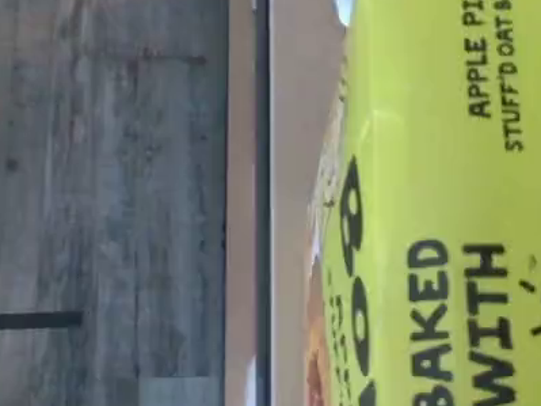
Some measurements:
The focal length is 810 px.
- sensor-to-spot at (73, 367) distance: 97.6cm
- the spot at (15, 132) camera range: 105.9cm
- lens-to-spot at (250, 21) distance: 104.6cm
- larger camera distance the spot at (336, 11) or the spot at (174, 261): the spot at (174, 261)
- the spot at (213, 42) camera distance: 112.3cm
